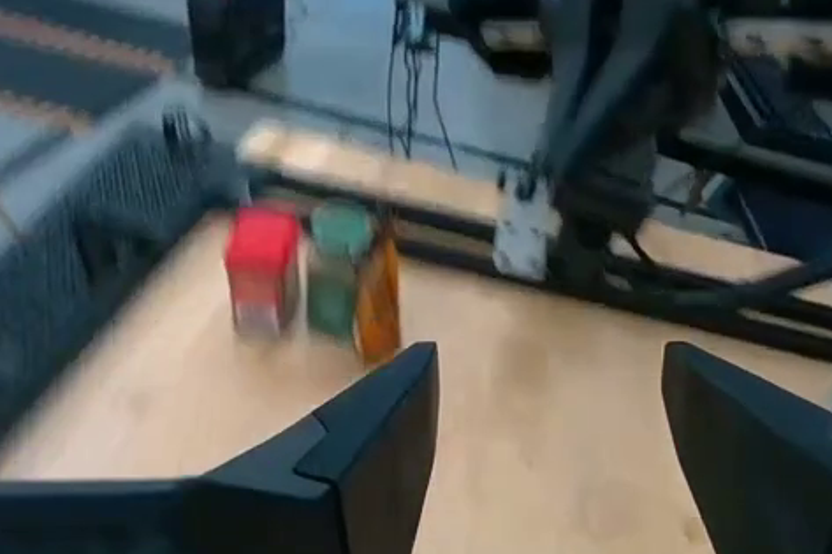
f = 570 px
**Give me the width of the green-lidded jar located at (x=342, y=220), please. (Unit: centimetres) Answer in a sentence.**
A gripper closing on the green-lidded jar located at (x=342, y=220) needs an opening of about 3.8 centimeters.

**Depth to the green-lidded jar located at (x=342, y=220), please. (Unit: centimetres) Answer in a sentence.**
The distance between the lens and the green-lidded jar located at (x=342, y=220) is 42.0 centimeters.

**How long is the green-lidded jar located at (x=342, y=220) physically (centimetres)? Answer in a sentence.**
The physical length of the green-lidded jar located at (x=342, y=220) comes to roughly 10.8 centimeters.

